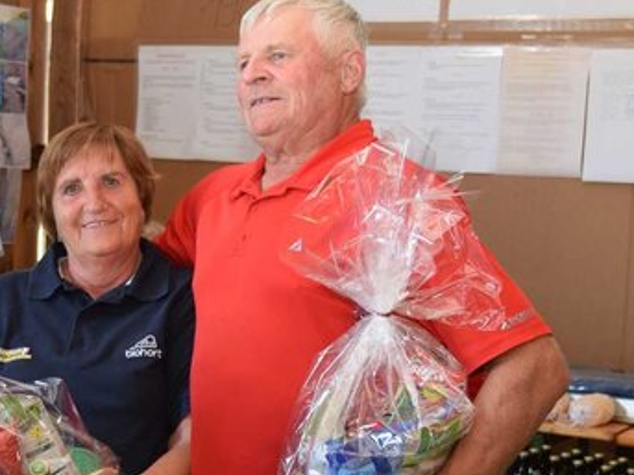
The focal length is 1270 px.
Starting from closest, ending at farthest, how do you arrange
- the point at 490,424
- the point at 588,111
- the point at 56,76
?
the point at 490,424, the point at 588,111, the point at 56,76

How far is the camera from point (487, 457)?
5.76 ft

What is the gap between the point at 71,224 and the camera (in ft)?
6.75

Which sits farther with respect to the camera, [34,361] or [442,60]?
[442,60]

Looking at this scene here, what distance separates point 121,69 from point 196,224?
327cm

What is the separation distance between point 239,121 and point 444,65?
35.3 inches

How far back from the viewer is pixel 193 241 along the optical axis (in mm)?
2212

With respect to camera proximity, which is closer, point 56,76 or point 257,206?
point 257,206

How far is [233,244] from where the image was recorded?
1.94m

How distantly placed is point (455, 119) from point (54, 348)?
2.74 m

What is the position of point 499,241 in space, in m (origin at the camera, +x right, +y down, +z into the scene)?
(0.64, 0.01, 4.47)

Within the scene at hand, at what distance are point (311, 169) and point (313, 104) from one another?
10cm

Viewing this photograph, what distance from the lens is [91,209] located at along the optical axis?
2037mm

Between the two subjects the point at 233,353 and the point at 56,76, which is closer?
the point at 233,353

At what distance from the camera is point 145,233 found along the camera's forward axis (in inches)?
89.8

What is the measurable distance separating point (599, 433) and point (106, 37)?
279cm

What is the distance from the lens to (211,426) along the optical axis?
1.91 metres

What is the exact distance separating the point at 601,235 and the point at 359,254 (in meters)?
2.66

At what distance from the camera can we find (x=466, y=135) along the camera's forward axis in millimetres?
4510

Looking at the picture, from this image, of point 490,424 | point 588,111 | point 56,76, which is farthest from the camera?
point 56,76

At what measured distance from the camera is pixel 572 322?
4.35 metres

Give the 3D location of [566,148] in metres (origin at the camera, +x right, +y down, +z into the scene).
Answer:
(0.85, -0.30, 4.34)

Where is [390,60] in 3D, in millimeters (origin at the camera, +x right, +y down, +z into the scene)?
(268, -644, 4631)
